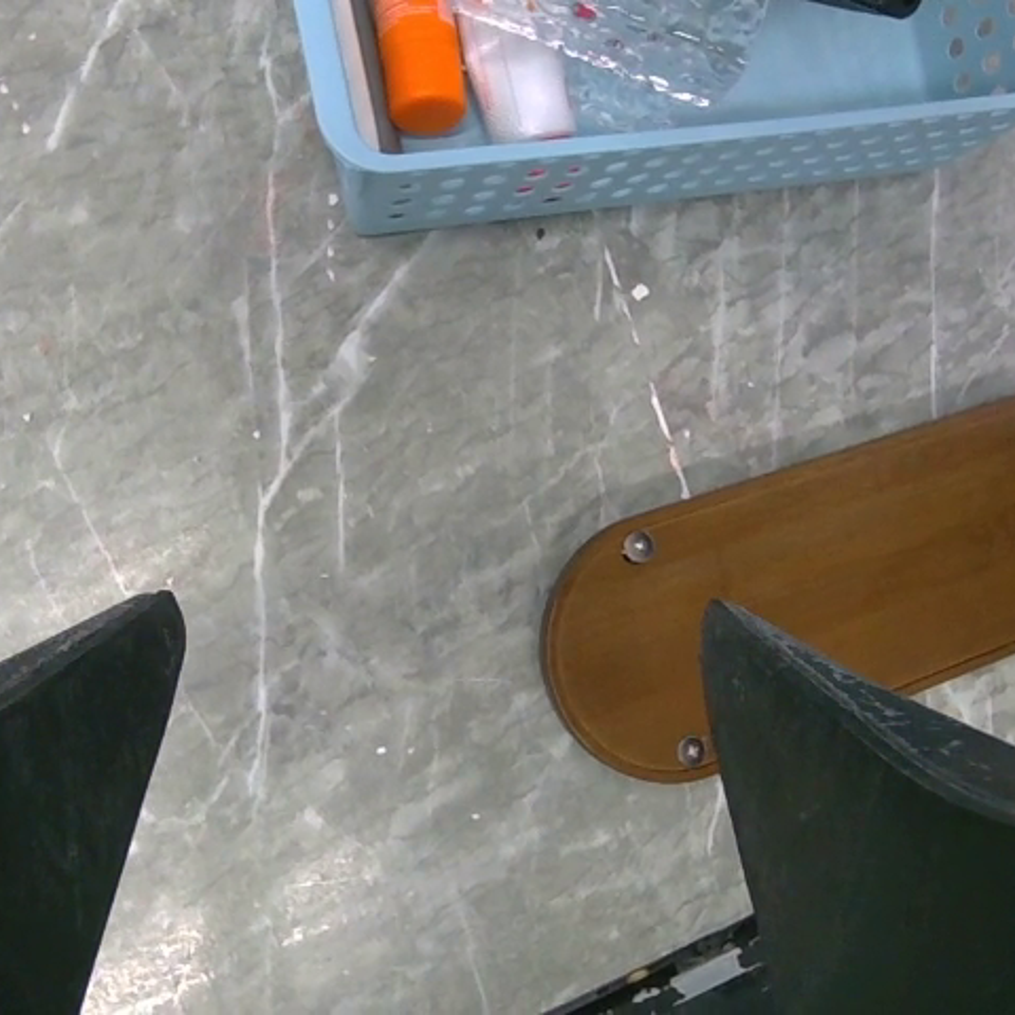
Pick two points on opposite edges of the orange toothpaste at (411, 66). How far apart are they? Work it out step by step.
Physical size ≈ 2.8 cm
Endpoints: (384, 70), (459, 61)
Size in the image = √((459 − 384)² + (70 − 61)²) = 76 px
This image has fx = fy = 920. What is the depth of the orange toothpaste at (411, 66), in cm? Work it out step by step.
Depth = focal length × physical size / size in the image = 920 × 2.8 / 76 = 33.9 cm
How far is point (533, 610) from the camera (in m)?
0.357
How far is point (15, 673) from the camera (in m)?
0.106
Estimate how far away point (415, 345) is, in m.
0.353
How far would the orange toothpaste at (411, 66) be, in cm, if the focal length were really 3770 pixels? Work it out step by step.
Depth = focal length × physical size / size in the image = 3770 × 2.8 / 76 = 138.9 cm
